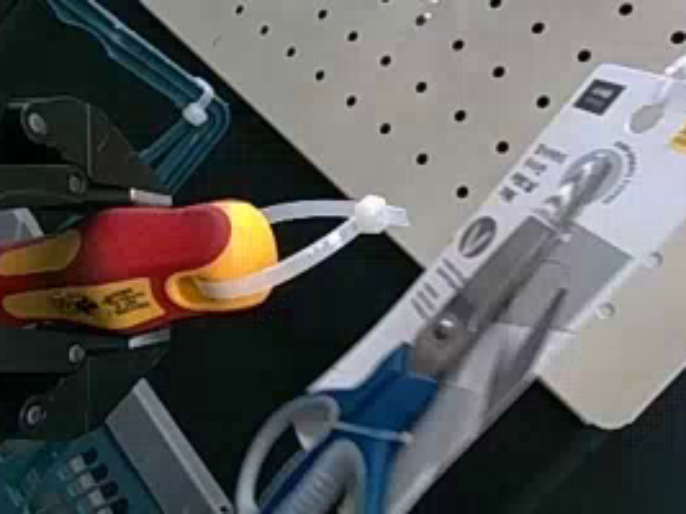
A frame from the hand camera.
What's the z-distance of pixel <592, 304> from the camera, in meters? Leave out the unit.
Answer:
0.148
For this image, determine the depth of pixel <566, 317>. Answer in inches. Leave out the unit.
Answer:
6.0
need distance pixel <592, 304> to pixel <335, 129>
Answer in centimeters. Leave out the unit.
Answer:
19.9
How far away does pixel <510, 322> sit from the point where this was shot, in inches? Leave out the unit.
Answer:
6.6
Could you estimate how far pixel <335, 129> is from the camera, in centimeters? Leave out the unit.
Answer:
31.3
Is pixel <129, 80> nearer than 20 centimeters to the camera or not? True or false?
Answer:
false
